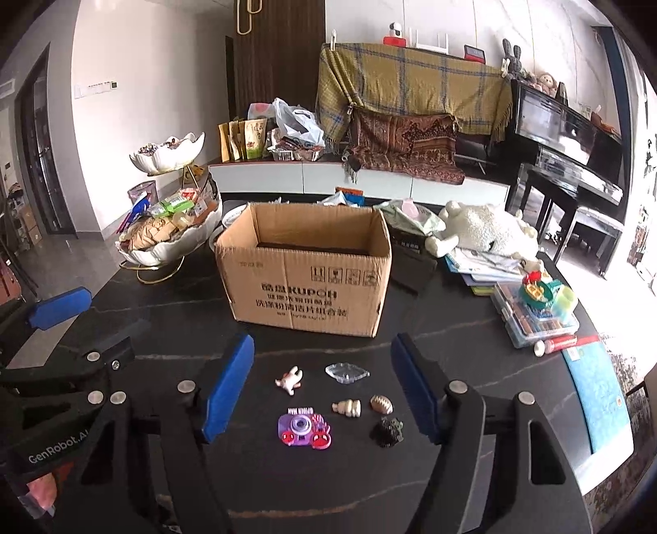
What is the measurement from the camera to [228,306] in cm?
44.3

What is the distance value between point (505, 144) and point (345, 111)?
107.7 cm

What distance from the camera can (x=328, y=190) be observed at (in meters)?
1.473

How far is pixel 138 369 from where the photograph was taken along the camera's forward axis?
315 millimetres

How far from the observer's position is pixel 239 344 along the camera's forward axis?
107mm

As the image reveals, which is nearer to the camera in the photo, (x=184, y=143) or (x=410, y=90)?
(x=184, y=143)

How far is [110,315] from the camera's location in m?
0.404

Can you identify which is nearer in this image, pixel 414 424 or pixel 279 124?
pixel 414 424

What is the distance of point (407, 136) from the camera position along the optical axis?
137.1cm

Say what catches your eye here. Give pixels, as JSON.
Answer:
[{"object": "clear case", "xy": [534, 321]}]

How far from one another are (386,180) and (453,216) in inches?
36.69

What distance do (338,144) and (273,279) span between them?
1412 mm

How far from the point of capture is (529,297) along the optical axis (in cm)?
35.2

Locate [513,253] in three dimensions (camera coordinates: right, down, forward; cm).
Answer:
(46.0, -3.3, 47.8)

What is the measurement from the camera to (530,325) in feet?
1.069

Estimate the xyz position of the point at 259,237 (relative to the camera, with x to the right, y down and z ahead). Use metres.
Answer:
(-0.116, -0.056, 0.456)

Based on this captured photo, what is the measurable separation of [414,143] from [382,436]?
159.9 cm

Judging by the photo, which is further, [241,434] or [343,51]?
[343,51]
